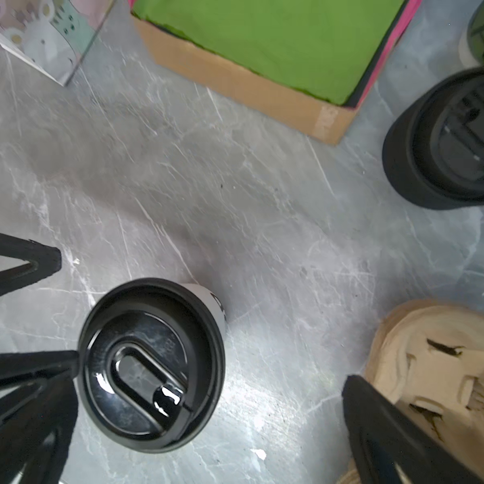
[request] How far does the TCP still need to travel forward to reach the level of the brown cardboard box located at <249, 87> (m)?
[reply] 0.197
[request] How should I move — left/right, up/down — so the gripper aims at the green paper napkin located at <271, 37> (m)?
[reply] 0.048 to the right / 0.124 up
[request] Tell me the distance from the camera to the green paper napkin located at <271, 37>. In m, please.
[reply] 0.219
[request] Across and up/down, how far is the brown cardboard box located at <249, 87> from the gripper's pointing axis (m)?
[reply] 0.031 to the right / 0.090 up
